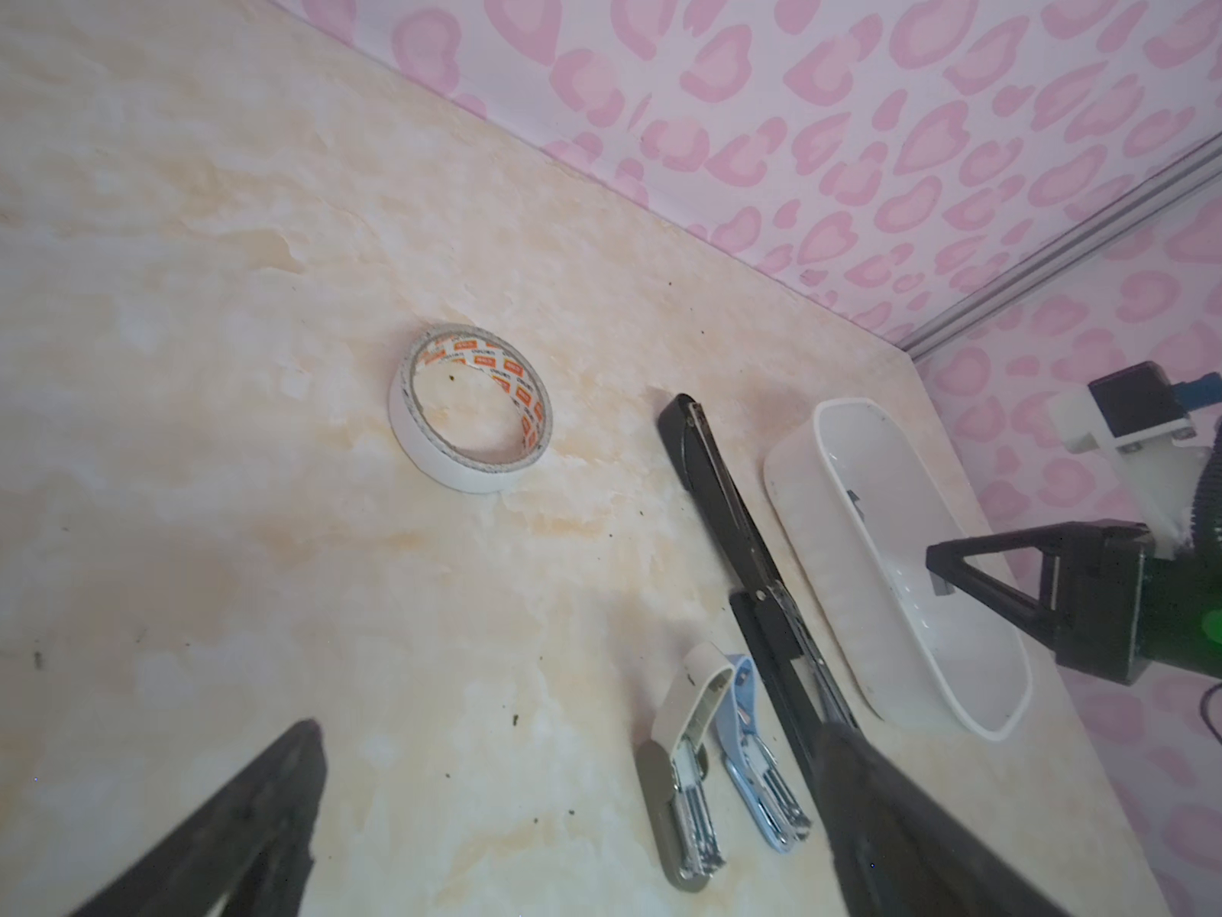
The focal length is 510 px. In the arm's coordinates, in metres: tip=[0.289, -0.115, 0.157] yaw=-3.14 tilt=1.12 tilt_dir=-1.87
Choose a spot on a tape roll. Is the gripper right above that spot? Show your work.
Tape roll: pixel (464, 345)
Going straight down, the gripper lands at: (358, 785)
Offset right in the image ≈ 0.013 m
Offset up in the image ≈ 0.211 m
Image right, in the arm's axes = (cos(yaw), sin(yaw)) = (cos(-3.14), sin(-3.14)) = (-1.000, -0.002)
Image up, in the arm's axes = (-sin(yaw), cos(yaw)) = (0.002, -1.000)
Move = offset right · image right + offset up · image up = 0.013 · (-1.000, -0.002) + 0.211 · (0.002, -1.000) = (-0.013, -0.211) m
New position = tip + move = (0.289, -0.115) + (-0.013, -0.211) = (0.276, -0.326) m
Distance to move = √((-0.013)² + (-0.211)²) = 0.211 m
Lined up (within 0.02 m)? 0.211 ≥ 0.02, so no
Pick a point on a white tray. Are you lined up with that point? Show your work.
White tray: pixel (907, 644)
Going straight down, the gripper lands at: (358, 785)
Offset right in the image ≈ 0.327 m
Offset up in the image ≈ 0.077 m
Image right, in the arm's axes = (cos(yaw), sin(yaw)) = (cos(-3.14), sin(-3.14)) = (-1.000, -0.002)
Image up, in the arm's axes = (-sin(yaw), cos(yaw)) = (0.002, -1.000)
Move = offset right · image right + offset up · image up = 0.327 · (-1.000, -0.002) + 0.077 · (0.002, -1.000) = (-0.327, -0.078) m
New position = tip + move = (0.289, -0.115) + (-0.327, -0.078) = (-0.038, -0.193) m
Distance to move = √((-0.327)² + (-0.078)²) = 0.336 m
Lined up (within 0.02 m)? 0.336 ≥ 0.02, so no
